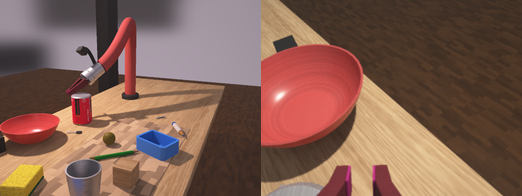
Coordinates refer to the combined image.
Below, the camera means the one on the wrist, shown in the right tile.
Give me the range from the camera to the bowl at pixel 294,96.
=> about 36.2 cm
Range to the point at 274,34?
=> about 50.8 cm
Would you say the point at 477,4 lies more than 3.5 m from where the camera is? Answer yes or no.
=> no
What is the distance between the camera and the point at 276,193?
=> about 14.8 cm
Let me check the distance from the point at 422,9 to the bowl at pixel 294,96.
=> about 176.5 cm
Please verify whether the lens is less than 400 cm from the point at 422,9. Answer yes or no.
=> yes
